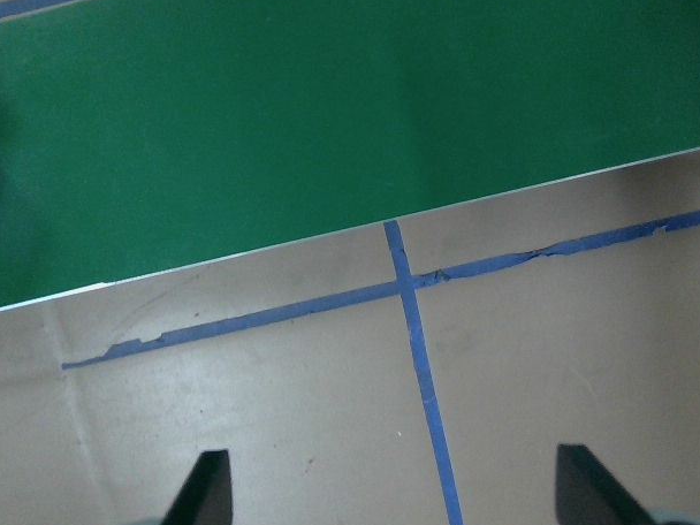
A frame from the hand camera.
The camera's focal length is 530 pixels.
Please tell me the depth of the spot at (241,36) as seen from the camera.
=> 289 mm
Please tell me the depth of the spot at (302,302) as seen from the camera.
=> 379 mm
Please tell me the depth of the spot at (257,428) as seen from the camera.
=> 390 mm
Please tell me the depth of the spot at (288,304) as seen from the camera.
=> 379 mm
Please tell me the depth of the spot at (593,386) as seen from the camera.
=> 386 mm
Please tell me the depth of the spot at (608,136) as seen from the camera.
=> 292 mm
